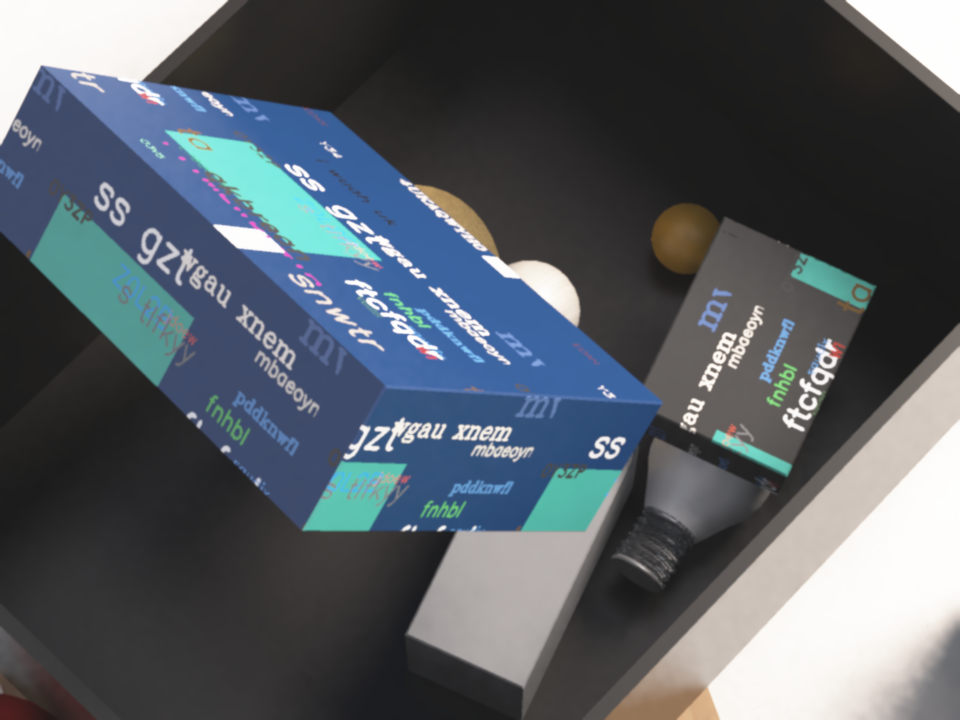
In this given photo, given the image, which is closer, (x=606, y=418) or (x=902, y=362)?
(x=606, y=418)

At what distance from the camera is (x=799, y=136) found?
4.415 ft

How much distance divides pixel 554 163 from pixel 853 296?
173mm

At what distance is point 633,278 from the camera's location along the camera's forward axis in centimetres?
136.7

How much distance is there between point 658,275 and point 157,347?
0.341m

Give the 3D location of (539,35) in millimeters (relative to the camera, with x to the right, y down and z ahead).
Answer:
(27, -145, 1405)

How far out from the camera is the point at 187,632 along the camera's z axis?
1314 mm

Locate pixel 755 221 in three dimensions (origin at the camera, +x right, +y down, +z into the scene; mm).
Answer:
(120, -60, 1376)

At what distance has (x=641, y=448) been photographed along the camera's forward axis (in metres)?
1.341

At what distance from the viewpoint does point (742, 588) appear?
1177mm

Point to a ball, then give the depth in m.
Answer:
[684,237], 1.341 m

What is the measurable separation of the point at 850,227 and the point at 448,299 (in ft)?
0.998

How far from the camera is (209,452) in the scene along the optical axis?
1.340 meters

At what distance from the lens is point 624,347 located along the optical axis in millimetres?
1356

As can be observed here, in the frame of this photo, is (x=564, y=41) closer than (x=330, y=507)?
No

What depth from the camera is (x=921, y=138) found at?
49.39 inches

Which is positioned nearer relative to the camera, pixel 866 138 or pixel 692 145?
pixel 866 138

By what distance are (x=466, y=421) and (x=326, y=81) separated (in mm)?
330
